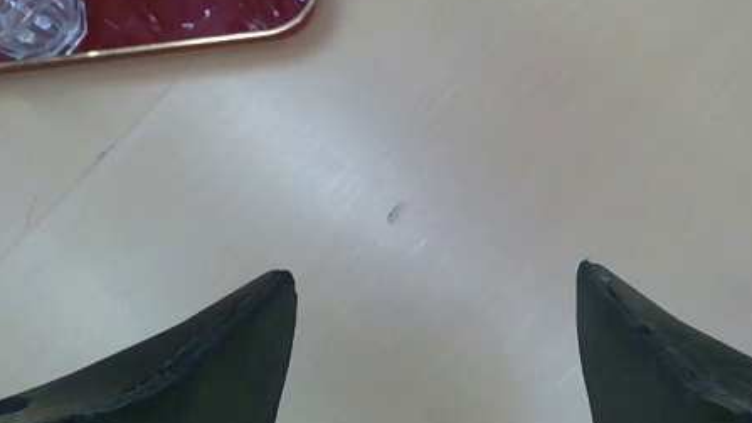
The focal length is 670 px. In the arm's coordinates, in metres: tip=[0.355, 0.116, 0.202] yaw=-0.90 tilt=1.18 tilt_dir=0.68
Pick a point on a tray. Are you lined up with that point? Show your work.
Tray: pixel (143, 14)
Going straight down, the gripper lands at: (458, 348)
Error right in the picture ≈ -0.168 m
Error up in the picture ≈ 0.176 m
Picture right, in the arm's axes = (cos(yaw), sin(yaw)) = (cos(-0.90), sin(-0.90)) = (0.622, -0.783)
Picture up, in the arm's axes = (-sin(yaw), cos(yaw)) = (0.783, 0.622)
Move = error right × picture right + error up × picture up = -0.168 × (0.622, -0.783) + 0.176 × (0.783, 0.622) = (0.033, 0.241) m
New position = tip + move = (0.355, 0.116) + (0.033, 0.241) = (0.388, 0.357) m
Distance to move = √(0.033² + 0.241²) = 0.243 m
Lined up (within 0.02 m)? 0.243 ≥ 0.02, so no
